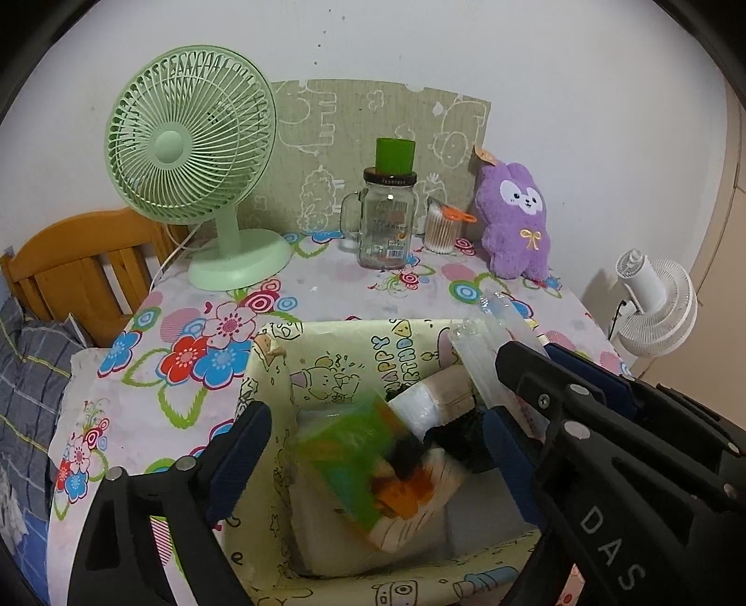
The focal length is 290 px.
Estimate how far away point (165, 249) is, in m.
0.429
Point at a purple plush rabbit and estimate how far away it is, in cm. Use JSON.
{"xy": [513, 219], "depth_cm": 39.7}
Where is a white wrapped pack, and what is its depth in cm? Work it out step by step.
Position in the image: (419, 406)
Edges: (422, 379), (448, 422)
Size in pixels = √((448 − 422)² + (422 − 379)²) = 50 px
Physical size ≈ 3.2 cm
Distance from the camera = focal length × physical size / size in pixels = 290 × 3.2 / 50 = 18.6 cm
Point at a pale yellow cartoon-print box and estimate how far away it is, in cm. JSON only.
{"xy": [326, 359], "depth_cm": 18.0}
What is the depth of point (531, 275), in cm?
42.6
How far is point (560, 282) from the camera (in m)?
0.448
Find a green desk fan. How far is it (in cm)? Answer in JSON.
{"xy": [196, 154], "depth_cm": 20.1}
